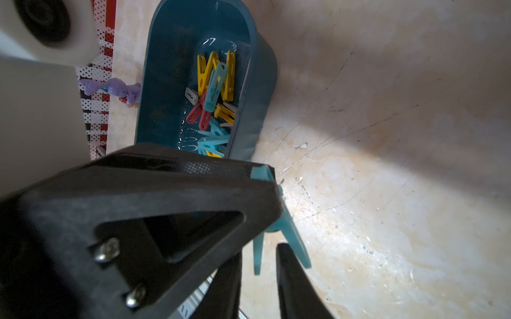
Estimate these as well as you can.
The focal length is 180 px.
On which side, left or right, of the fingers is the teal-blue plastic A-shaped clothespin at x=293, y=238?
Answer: right
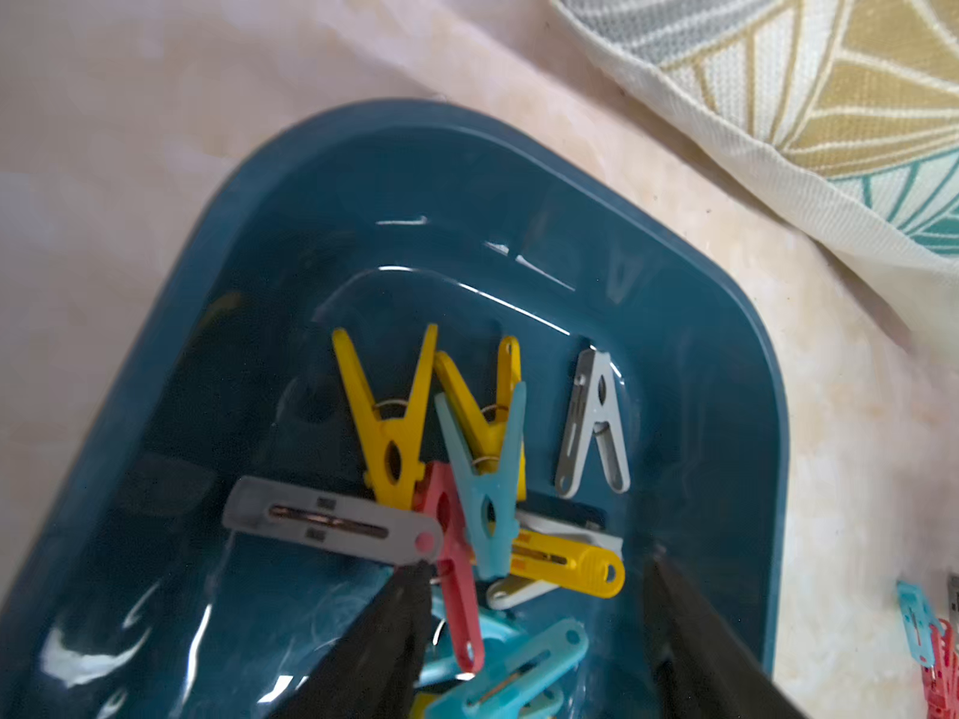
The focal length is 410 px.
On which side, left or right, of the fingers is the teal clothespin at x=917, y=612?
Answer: right
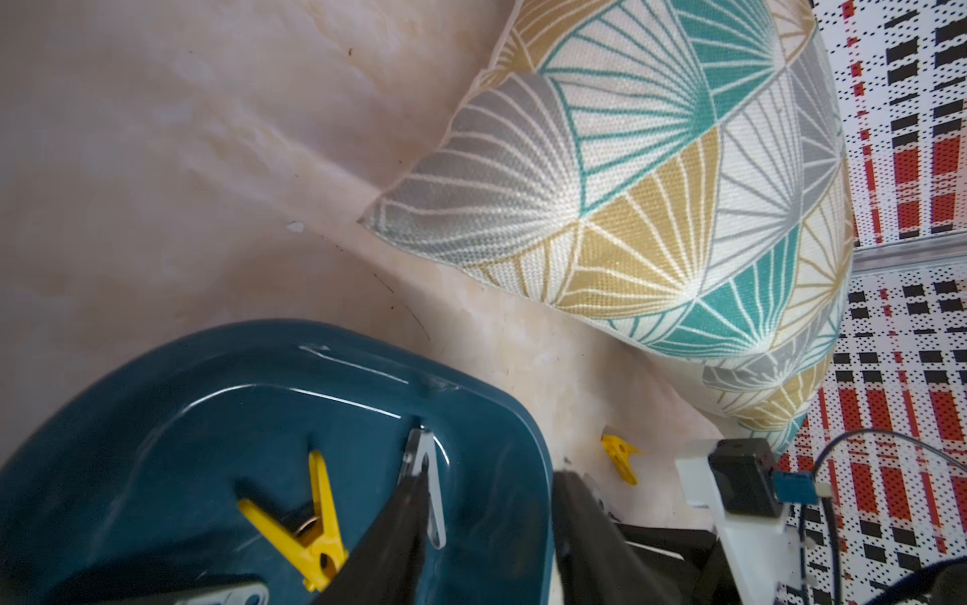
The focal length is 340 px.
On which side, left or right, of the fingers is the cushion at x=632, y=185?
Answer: right
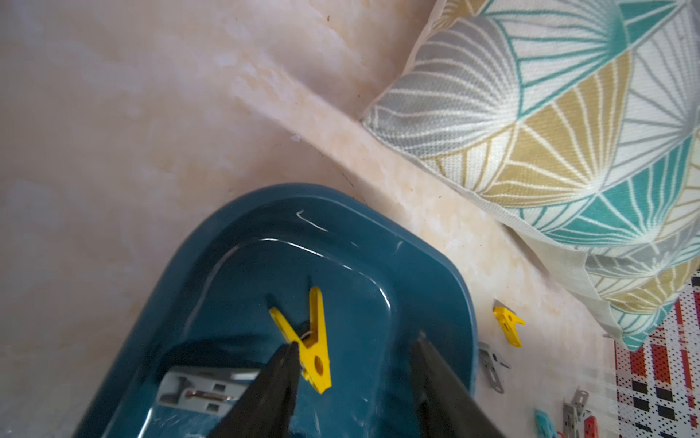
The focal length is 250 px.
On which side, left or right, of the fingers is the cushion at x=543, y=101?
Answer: right
